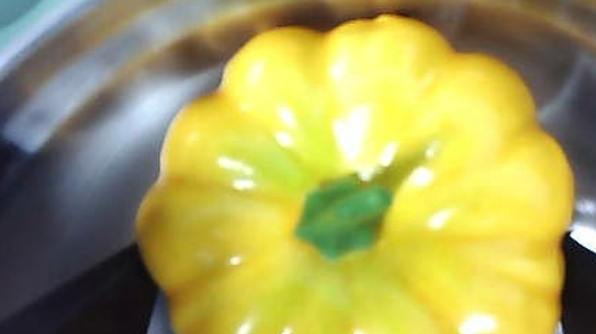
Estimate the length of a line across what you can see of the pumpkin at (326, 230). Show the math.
Real span ≈ 7.2 cm
Opposite edges: (139, 230), (564, 230)
Span in the image = 564 − 139 = 425 px
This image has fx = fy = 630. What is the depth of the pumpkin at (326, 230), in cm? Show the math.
Depth = focal length × real span / span in the image = 630 × 7.2 / 425 = 10.7 cm
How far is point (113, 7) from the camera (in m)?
0.11
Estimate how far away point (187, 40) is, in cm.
12.5
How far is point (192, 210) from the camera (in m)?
0.11
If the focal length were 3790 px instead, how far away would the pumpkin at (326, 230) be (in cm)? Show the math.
Depth = focal length × real span / span in the image = 3790 × 7.2 / 425 = 64.2 cm
